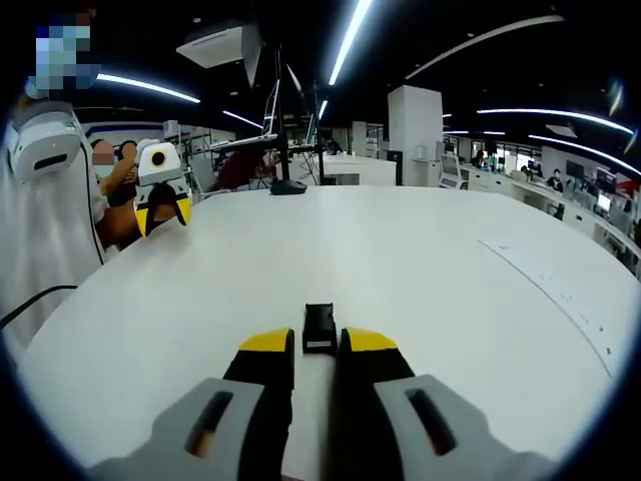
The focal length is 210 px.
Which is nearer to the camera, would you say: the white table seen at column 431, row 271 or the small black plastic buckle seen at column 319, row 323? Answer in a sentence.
For the white table seen at column 431, row 271 versus the small black plastic buckle seen at column 319, row 323, closer to the camera is the small black plastic buckle.

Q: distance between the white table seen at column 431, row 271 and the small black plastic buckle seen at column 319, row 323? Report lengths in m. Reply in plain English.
Straight-line distance, the white table seen at column 431, row 271 to the small black plastic buckle seen at column 319, row 323: 0.132 meters.

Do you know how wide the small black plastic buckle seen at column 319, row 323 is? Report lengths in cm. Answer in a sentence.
The breadth of the small black plastic buckle seen at column 319, row 323 is about 2.0 centimeters.

